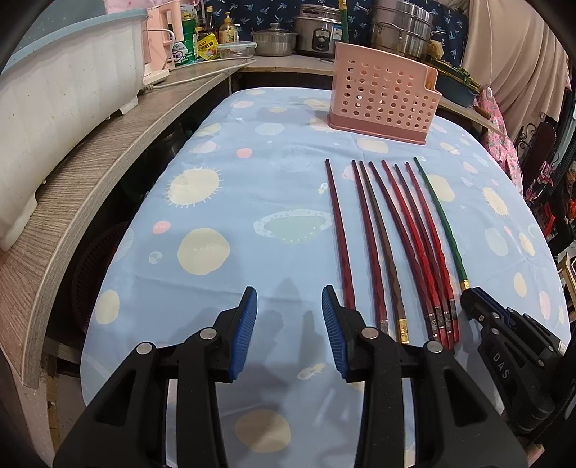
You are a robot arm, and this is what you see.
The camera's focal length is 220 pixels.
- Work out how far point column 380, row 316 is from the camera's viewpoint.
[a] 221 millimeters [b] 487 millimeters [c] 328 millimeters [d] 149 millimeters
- [d] 149 millimeters
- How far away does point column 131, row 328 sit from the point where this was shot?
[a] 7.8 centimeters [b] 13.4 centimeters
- [b] 13.4 centimeters
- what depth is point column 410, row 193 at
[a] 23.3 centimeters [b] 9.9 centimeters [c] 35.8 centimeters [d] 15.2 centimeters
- [a] 23.3 centimeters
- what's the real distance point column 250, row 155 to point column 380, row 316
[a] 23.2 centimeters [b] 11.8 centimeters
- [a] 23.2 centimeters
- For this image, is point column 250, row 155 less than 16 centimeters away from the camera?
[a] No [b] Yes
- [a] No
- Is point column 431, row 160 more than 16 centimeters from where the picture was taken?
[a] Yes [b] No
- [a] Yes
